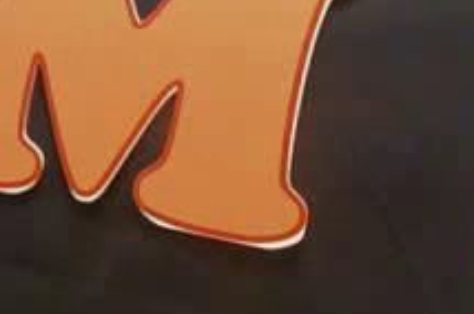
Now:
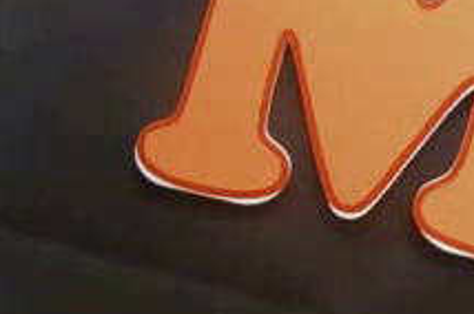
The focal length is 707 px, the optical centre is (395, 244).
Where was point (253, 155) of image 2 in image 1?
[16, 153]
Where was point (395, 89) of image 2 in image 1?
[116, 94]
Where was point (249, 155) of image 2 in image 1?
[13, 154]
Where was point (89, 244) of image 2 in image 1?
out of view
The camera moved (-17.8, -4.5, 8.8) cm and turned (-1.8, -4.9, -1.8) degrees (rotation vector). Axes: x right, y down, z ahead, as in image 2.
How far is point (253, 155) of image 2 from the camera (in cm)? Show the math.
Match in image 1: (16, 153)
Lens distortion: too large to triangulate
Depth by eye ≈ 47.7 cm
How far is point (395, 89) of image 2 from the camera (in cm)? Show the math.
Match in image 1: (116, 94)
Lens distortion: too large to triangulate
Depth by eye ≈ 46.2 cm
